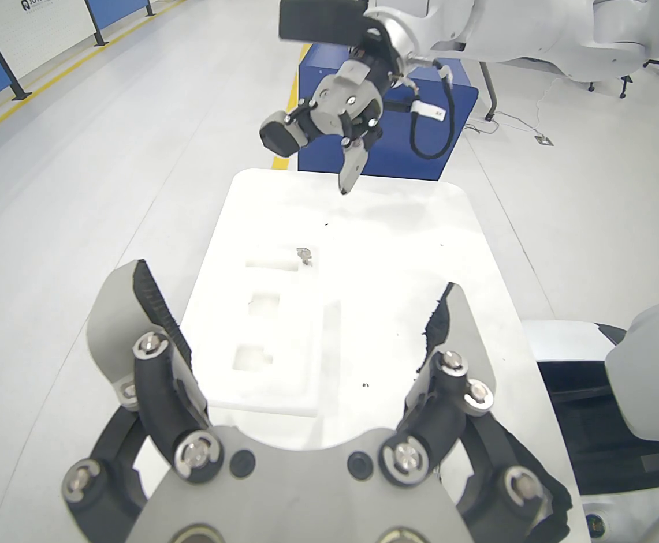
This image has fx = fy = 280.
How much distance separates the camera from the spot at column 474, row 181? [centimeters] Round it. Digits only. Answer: 186
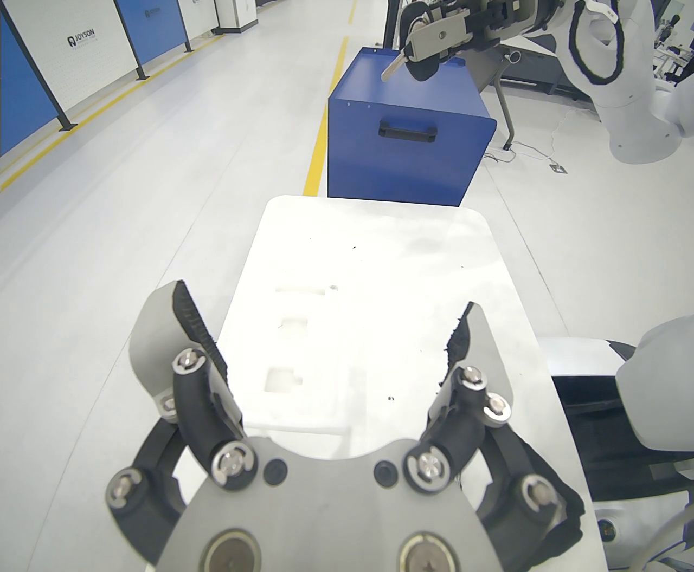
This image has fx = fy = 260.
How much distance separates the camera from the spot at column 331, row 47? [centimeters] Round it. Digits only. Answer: 395
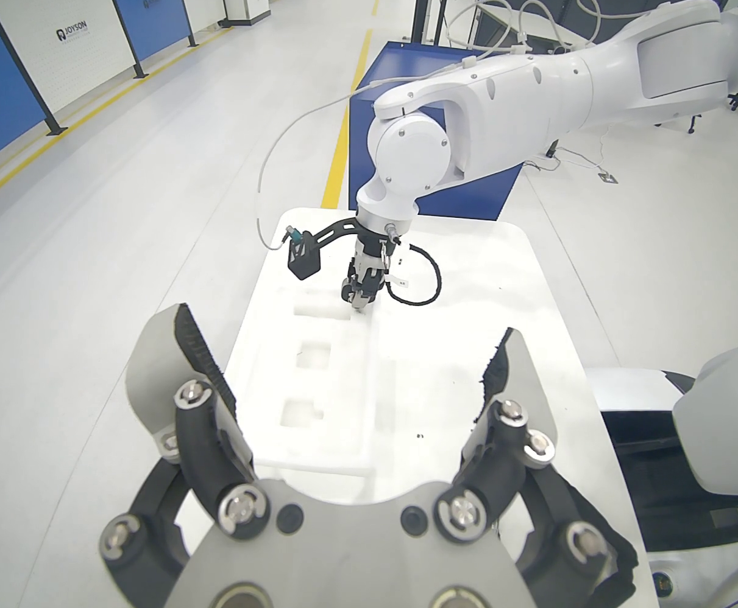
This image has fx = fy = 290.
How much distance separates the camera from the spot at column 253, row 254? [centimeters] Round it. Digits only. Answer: 150
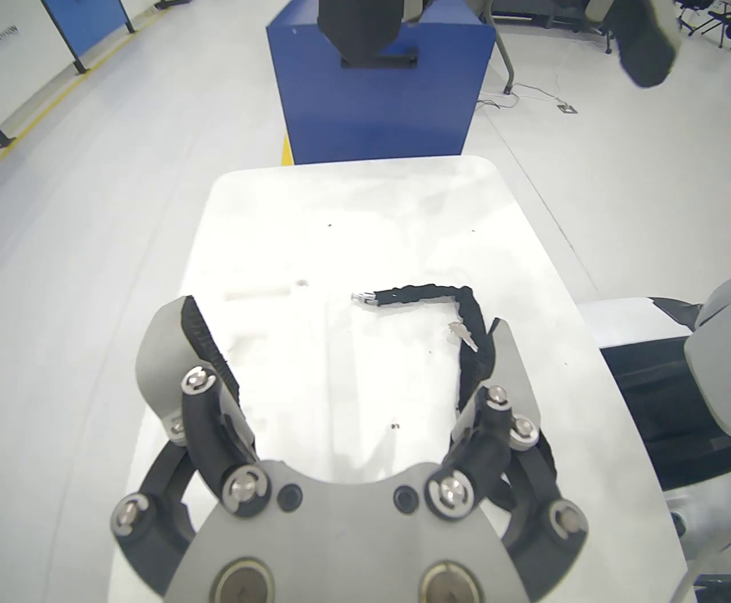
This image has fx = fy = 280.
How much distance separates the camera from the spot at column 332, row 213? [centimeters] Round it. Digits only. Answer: 51
